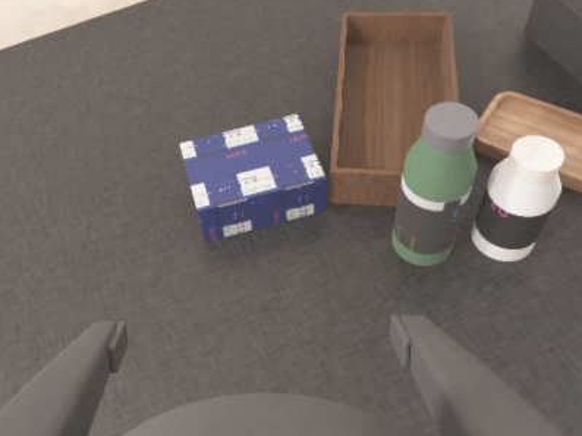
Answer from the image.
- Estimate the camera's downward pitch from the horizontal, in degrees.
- 54 deg
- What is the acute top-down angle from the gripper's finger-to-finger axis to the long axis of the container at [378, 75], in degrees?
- 81 deg
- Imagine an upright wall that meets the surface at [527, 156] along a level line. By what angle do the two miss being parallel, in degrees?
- 89 deg
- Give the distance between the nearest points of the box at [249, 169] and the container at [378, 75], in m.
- 0.006 m
